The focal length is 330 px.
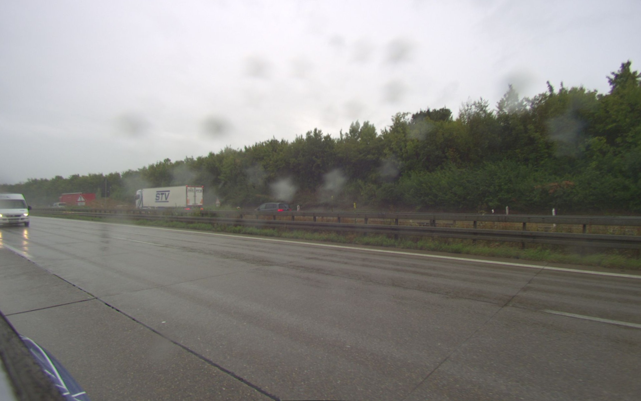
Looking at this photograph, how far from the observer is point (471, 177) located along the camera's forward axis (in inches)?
1314

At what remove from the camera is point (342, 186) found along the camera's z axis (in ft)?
154

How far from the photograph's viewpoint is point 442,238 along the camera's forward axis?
11367mm

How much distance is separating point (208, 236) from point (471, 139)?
30075 millimetres

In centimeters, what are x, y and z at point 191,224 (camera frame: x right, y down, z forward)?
(-799, 158, 2148)

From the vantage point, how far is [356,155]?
147 feet

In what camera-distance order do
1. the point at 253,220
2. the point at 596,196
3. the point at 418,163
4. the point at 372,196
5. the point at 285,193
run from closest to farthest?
the point at 253,220
the point at 596,196
the point at 418,163
the point at 372,196
the point at 285,193

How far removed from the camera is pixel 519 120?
34.3m

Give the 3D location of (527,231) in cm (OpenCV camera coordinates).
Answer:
(576, 86, 906)

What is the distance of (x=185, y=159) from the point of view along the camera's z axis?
78931 millimetres

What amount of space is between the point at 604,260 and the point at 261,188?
50453 millimetres

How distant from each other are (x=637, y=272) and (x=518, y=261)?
7.40ft

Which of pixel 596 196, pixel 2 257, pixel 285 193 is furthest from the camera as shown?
pixel 285 193

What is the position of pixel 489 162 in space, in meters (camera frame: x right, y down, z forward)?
(17.80, -3.66, 34.02)

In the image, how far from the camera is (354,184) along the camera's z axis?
4450 cm

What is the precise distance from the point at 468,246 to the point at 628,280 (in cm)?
350

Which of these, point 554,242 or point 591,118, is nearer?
point 554,242

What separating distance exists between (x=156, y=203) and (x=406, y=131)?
3758 cm

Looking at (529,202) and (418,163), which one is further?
(418,163)

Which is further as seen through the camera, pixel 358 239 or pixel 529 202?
pixel 529 202

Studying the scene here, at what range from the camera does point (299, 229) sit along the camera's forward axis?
1603 cm

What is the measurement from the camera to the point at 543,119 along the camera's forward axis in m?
33.1

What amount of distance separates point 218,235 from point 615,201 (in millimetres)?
30325
